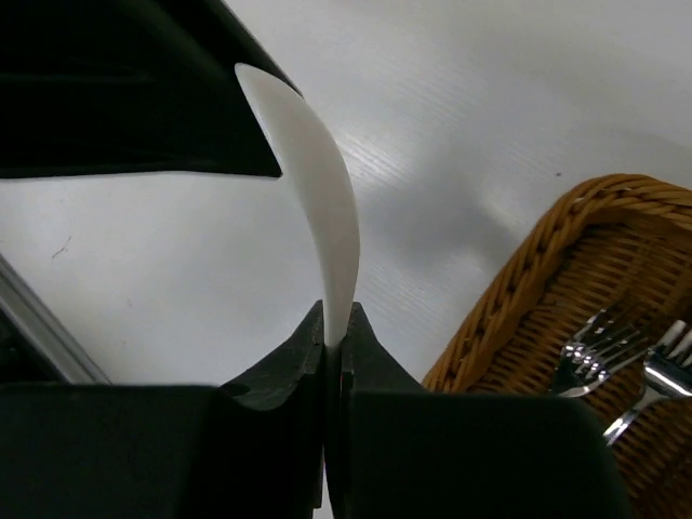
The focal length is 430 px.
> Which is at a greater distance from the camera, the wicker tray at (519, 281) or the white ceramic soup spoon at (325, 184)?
wicker tray
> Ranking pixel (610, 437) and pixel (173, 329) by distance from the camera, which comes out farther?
pixel (173, 329)
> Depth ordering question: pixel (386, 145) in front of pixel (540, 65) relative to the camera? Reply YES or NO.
NO
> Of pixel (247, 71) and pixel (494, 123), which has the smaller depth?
pixel (247, 71)
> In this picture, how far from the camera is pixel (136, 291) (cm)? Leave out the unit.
41.5
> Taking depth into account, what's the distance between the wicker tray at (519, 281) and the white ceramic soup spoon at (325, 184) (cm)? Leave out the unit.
14.5
